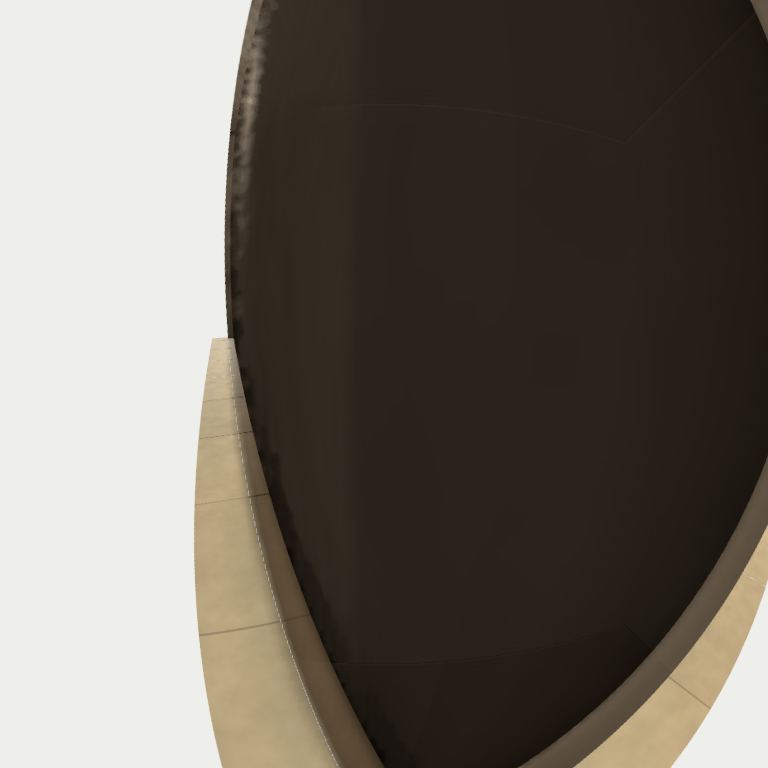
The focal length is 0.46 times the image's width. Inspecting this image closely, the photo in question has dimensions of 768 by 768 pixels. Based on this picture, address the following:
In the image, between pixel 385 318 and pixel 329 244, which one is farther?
pixel 329 244

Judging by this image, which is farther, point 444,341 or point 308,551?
point 308,551

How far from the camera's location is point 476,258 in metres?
0.11

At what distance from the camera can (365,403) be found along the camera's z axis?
224 mm

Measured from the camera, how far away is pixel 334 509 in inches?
13.24

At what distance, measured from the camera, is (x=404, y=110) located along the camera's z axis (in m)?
0.14

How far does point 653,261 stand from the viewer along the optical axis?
5.9 cm

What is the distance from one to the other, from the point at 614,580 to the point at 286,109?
59.4cm

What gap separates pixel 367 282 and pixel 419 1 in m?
0.17

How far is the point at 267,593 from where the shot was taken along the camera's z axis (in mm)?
824

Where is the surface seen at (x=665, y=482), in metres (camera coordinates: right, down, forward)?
(0.064, 0.022, 0.061)

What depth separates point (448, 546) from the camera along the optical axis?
15.0 cm

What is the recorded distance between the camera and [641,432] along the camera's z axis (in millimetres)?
67

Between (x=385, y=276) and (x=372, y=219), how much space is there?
37 millimetres

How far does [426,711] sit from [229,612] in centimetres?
78.1

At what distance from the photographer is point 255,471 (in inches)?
56.37

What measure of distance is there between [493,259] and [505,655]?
0.15m

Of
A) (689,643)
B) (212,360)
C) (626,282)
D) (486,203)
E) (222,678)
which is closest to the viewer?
(689,643)

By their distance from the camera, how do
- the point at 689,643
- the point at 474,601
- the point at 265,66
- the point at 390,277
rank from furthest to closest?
the point at 265,66 > the point at 390,277 > the point at 474,601 > the point at 689,643

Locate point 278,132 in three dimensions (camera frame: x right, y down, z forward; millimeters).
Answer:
(-170, -406, 459)

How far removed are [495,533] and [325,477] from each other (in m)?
0.26

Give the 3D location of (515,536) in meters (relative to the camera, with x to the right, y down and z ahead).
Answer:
(0.045, 0.052, 0.109)

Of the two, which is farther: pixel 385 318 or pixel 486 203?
pixel 385 318
